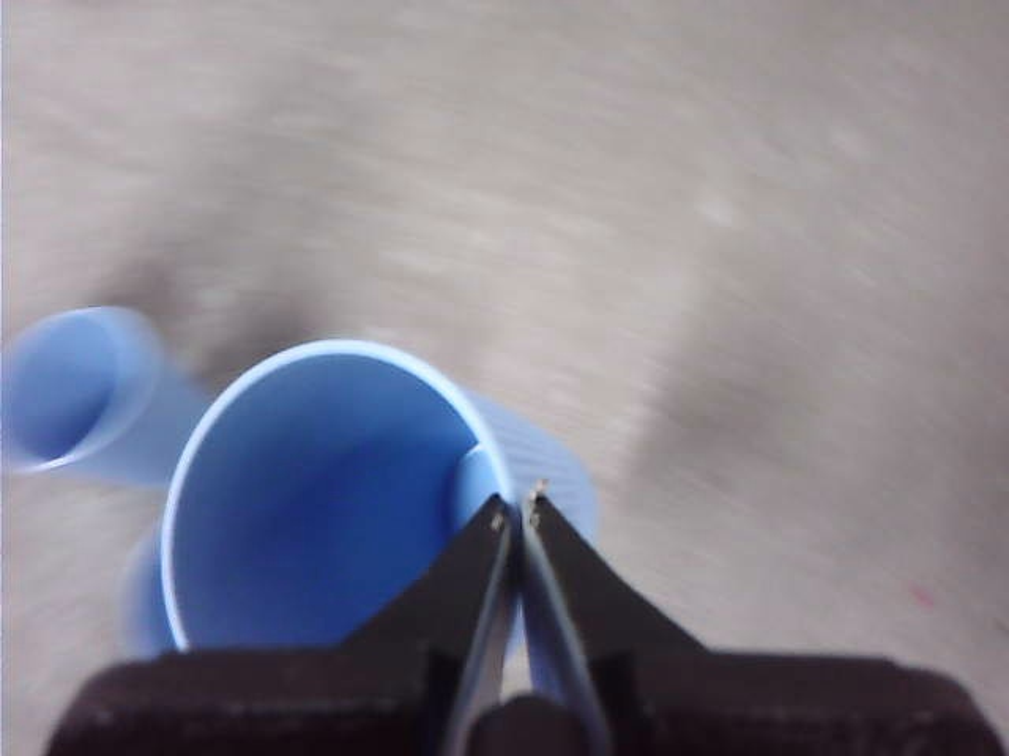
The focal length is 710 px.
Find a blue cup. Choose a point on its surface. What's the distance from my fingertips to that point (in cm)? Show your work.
Where the fingertips would meet: pixel (516, 512), depth ≈ 13.4 cm
Blue cup: pixel (100, 405), depth ≈ 40.0 cm
Forward = object depth - fingertip depth = 40.0 - 13.4 = 26.6 cm
Right of the fingertips ≈ -23.3 cm
Down from the fingertips ≈ -0.9 cm
Distance = √(forward² + right² + down²) = √(26.6² + (-23.3)² + (-0.9)²) = 35.4 cm
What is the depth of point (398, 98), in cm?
51.6
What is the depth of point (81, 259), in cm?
51.9
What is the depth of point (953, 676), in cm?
32.3
